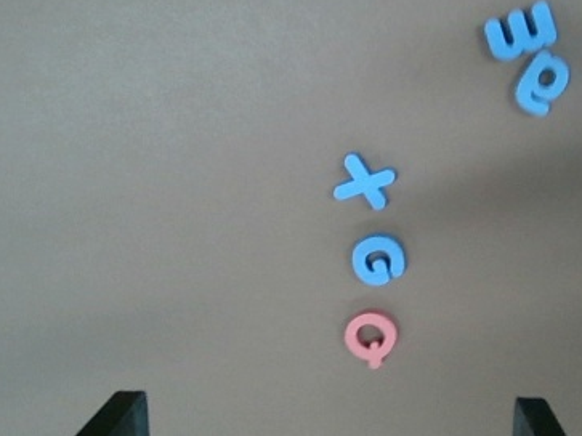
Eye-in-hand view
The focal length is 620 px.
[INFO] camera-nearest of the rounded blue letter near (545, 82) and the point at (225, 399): the rounded blue letter near (545, 82)
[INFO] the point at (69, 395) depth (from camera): 0.453 meters
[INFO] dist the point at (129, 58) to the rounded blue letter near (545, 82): 0.246 meters
